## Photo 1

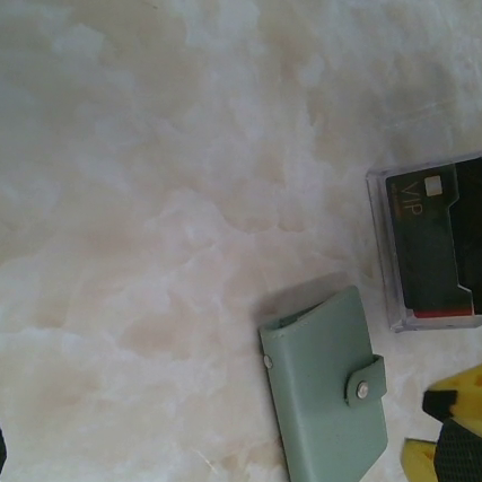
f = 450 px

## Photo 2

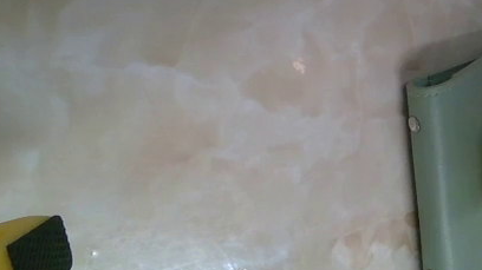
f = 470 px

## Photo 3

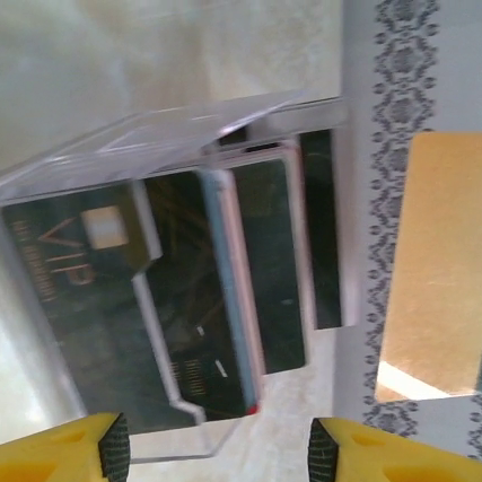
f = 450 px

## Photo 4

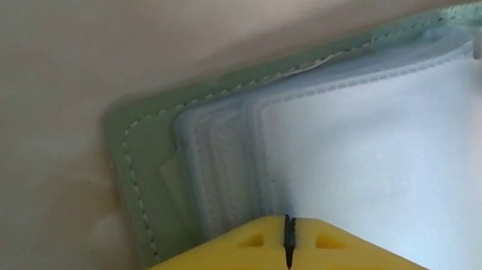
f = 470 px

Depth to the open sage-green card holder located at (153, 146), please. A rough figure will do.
3in

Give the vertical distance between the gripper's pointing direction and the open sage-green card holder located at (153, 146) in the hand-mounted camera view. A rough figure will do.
up: 1in

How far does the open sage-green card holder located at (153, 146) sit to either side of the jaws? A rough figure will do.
left: 1in

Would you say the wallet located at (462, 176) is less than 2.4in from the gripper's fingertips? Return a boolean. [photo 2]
false

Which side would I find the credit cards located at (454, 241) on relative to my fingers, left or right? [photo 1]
right

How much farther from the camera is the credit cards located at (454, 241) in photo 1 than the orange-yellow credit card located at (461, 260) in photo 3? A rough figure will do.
5in

